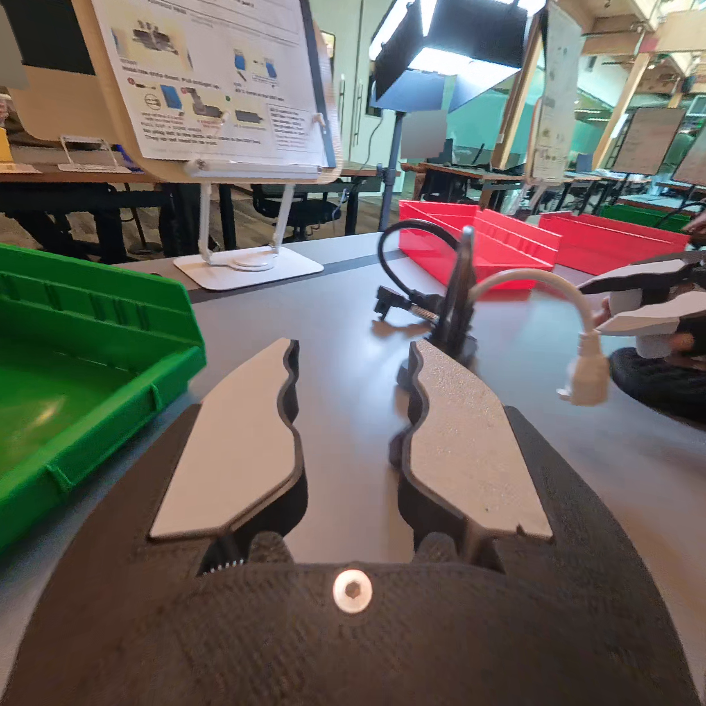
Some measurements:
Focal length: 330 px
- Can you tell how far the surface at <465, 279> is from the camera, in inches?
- About 6 in.
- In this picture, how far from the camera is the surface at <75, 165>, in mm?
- About 1361 mm.
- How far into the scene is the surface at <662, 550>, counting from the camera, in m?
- About 0.22 m.
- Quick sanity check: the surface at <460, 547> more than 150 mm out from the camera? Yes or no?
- No.
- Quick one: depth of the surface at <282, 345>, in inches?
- About 5 in.
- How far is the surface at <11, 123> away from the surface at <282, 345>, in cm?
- About 220 cm.
